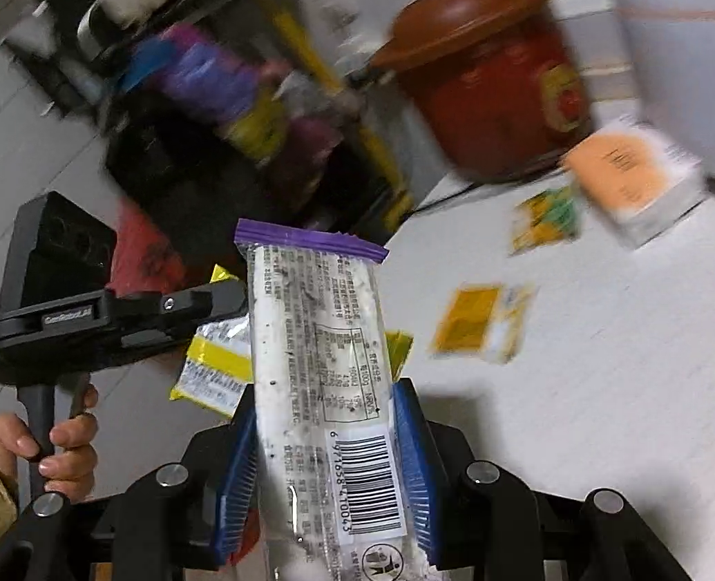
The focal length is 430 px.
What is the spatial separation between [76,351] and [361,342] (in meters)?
0.17

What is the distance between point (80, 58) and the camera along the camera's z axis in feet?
1.77

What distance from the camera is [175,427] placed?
1.33 meters

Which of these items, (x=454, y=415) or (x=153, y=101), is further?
(x=153, y=101)

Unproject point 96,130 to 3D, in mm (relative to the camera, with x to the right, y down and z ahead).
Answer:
(-770, -480, 1026)

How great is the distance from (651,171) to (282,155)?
540 mm

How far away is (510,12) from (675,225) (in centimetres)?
23.2

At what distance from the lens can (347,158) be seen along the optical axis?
2.931 feet

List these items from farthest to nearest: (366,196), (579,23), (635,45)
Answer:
(366,196), (579,23), (635,45)

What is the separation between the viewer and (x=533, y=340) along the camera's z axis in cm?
29.6

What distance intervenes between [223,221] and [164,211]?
0.13m

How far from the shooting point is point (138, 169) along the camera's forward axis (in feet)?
2.03

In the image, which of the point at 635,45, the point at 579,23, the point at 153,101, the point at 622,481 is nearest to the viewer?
the point at 622,481

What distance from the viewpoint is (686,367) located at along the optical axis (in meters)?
0.21

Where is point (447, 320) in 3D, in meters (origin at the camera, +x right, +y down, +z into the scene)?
(0.075, 0.025, 0.350)

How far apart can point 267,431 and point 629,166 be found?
1.118 feet

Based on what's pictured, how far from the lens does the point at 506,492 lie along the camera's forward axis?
71 millimetres

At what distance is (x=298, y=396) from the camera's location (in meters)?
0.11

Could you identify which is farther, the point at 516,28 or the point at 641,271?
the point at 516,28

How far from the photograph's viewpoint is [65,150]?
98.4cm

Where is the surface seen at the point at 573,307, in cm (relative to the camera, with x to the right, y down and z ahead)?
(16.4, 1.2, 29.4)

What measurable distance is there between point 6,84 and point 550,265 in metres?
1.42

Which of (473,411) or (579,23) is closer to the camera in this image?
(473,411)
